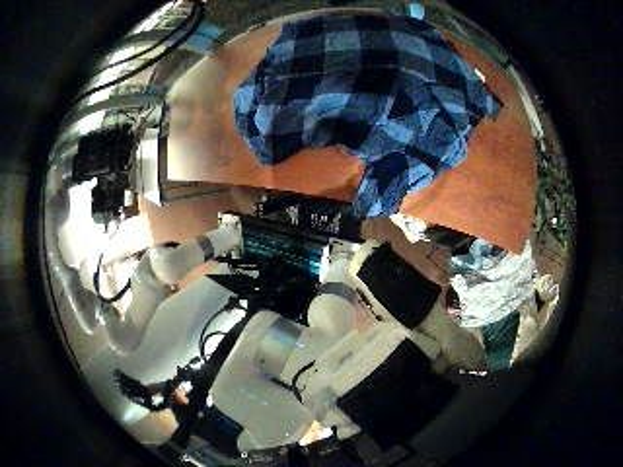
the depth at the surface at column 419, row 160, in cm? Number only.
21.6

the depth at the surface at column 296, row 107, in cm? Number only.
27.2

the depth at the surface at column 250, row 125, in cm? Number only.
33.5

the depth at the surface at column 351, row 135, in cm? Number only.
25.0

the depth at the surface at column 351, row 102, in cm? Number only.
23.0

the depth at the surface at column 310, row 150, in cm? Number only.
30.5

